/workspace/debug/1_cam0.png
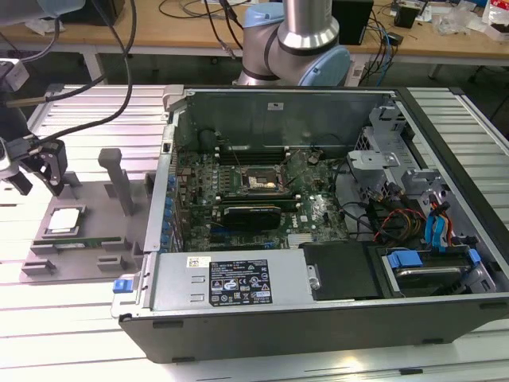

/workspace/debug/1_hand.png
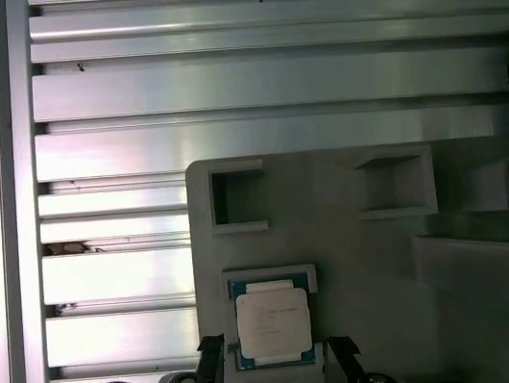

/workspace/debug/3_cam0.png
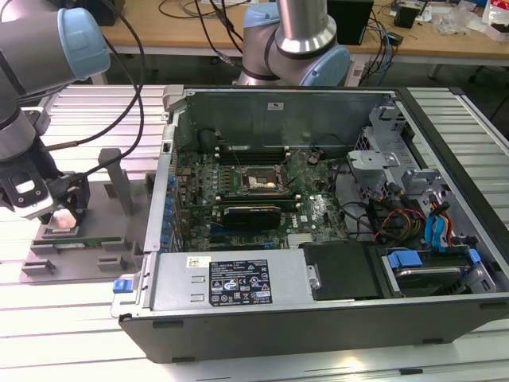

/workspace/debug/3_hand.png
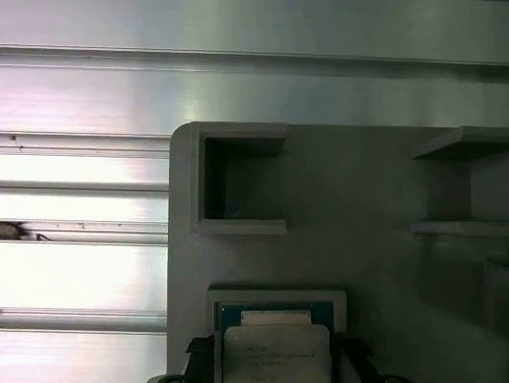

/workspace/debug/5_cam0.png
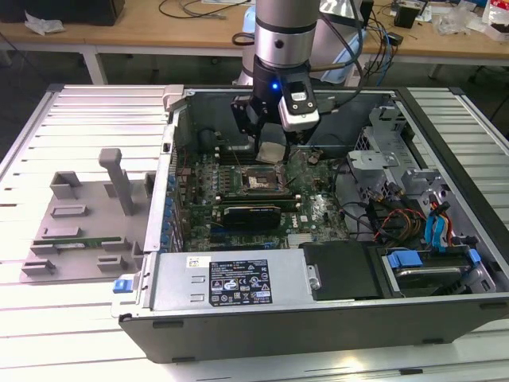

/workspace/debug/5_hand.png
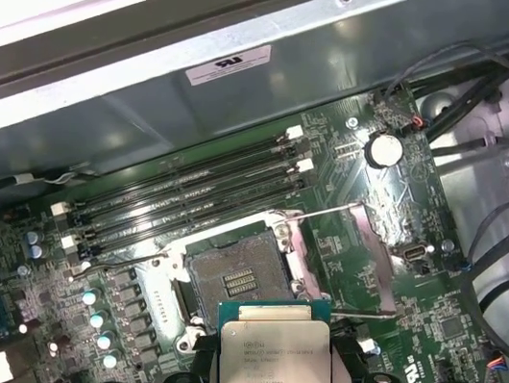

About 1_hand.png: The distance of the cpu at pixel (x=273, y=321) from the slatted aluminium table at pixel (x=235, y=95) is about 14.5 cm.
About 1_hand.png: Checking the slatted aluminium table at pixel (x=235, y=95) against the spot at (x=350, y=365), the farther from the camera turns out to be the slatted aluminium table at pixel (x=235, y=95).
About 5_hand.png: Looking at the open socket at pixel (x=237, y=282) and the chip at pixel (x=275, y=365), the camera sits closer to the chip.
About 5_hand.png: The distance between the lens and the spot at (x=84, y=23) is 9.4 cm.
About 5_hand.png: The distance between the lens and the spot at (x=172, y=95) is 14.3 cm.
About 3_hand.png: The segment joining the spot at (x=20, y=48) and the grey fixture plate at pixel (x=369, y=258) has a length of 18.5 cm.
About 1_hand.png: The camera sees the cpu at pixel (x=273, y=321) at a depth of 22.2 cm.
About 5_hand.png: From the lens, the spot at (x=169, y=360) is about 24.0 cm away.
